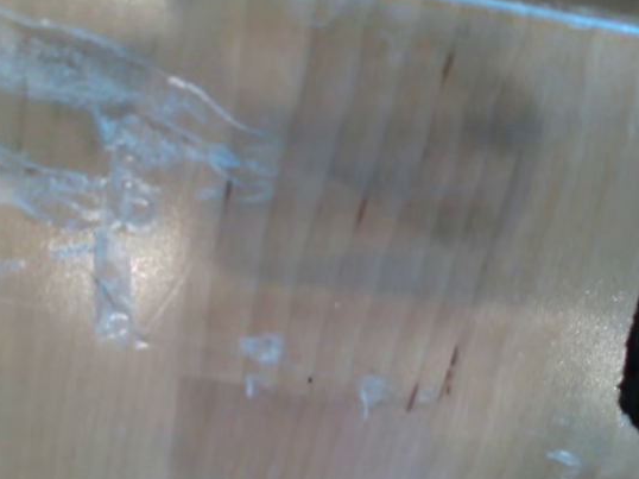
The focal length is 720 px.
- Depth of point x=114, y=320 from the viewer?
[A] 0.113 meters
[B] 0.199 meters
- A
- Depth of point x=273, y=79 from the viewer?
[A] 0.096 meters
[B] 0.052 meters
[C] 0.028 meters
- A
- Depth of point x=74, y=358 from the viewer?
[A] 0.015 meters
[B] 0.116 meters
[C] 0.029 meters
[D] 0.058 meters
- B
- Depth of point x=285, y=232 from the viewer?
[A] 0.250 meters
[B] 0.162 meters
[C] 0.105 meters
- C
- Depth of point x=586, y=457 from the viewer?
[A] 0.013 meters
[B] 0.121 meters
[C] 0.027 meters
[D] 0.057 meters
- B
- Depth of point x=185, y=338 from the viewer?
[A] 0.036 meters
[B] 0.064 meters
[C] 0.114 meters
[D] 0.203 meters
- C
